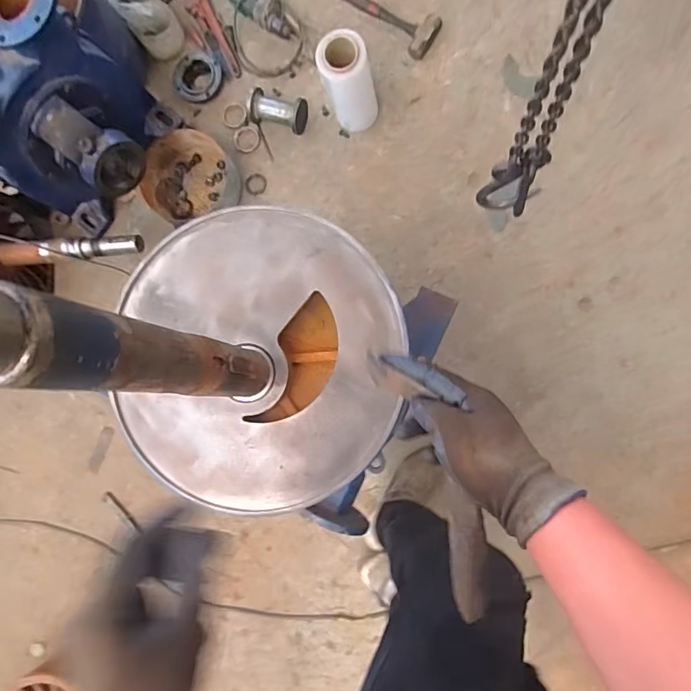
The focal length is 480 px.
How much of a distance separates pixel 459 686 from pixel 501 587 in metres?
0.154

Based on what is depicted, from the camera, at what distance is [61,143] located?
1156 millimetres

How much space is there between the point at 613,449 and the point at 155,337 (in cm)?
119.2

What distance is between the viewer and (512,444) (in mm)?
355

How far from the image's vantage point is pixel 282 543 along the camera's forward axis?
4.268 feet

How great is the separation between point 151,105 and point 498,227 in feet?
3.422

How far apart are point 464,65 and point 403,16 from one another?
246 millimetres

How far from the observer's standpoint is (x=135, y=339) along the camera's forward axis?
361mm

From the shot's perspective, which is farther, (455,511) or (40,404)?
(40,404)

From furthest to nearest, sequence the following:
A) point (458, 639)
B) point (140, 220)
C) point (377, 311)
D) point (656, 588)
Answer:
point (140, 220) > point (377, 311) > point (458, 639) > point (656, 588)

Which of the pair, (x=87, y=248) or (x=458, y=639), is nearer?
(x=458, y=639)

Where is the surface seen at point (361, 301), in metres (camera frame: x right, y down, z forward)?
(0.024, -0.055, 0.644)

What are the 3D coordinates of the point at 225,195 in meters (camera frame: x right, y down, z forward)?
(-0.331, -0.412, 1.400)

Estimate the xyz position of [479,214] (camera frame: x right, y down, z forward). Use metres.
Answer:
(0.371, -0.354, 1.329)

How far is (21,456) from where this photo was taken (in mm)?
1446

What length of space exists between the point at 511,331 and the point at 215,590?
108.0 centimetres

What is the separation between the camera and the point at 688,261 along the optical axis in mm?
1202

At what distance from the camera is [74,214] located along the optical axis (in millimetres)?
1514

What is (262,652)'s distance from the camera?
125.8cm

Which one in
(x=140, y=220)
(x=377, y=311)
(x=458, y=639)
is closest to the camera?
(x=458, y=639)

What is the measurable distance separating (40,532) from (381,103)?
160.6 centimetres

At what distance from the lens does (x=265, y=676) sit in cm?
125.0

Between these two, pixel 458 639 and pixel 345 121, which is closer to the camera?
pixel 458 639
